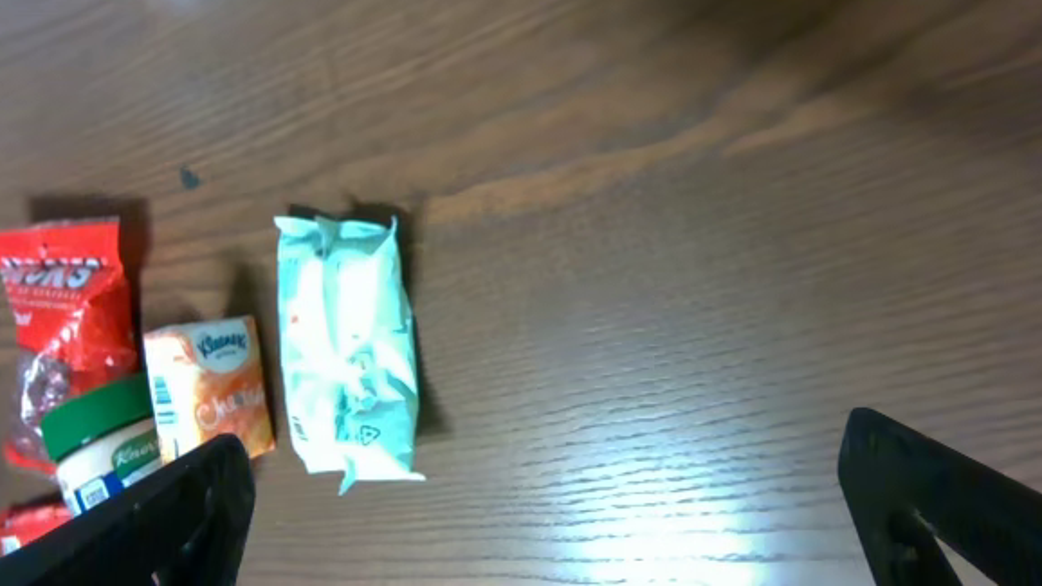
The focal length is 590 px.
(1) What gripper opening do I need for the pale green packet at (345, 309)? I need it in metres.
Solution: About 0.066 metres.
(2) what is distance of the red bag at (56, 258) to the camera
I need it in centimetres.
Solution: About 34.1 centimetres.
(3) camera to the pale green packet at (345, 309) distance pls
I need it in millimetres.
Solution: About 265 millimetres.
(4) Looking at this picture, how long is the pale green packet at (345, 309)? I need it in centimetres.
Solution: About 12.3 centimetres.
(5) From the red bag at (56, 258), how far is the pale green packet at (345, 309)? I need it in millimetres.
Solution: About 210 millimetres.
